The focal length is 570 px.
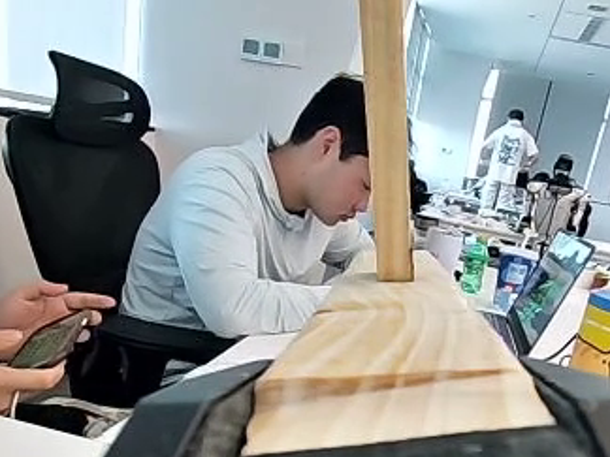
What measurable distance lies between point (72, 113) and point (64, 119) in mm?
26

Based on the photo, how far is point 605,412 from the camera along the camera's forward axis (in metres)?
0.07

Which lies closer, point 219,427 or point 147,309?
point 219,427

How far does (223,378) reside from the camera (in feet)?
0.28

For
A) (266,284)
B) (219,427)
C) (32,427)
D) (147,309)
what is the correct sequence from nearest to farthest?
(219,427) < (32,427) < (266,284) < (147,309)

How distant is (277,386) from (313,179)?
1.07 m

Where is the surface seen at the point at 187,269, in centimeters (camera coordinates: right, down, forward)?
(-19.3, 7.3, 98.9)

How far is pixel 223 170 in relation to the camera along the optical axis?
1080mm

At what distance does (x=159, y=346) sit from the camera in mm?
1003

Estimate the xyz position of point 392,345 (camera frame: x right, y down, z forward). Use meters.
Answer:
(0.014, 0.019, 0.091)

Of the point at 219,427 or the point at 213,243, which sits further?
the point at 213,243

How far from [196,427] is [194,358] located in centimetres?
95.2

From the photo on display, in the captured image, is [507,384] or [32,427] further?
[32,427]

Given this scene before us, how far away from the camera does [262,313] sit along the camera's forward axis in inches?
36.21

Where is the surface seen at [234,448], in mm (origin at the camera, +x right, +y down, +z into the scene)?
(-9, 28, 72)

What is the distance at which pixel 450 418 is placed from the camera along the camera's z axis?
6.6 centimetres

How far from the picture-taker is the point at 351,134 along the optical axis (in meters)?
1.11

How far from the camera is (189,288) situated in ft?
3.21

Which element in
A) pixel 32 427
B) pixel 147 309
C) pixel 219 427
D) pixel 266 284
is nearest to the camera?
pixel 219 427

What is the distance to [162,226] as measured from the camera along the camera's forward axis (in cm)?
114.7

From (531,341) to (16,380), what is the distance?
819mm

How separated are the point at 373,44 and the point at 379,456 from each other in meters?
0.08
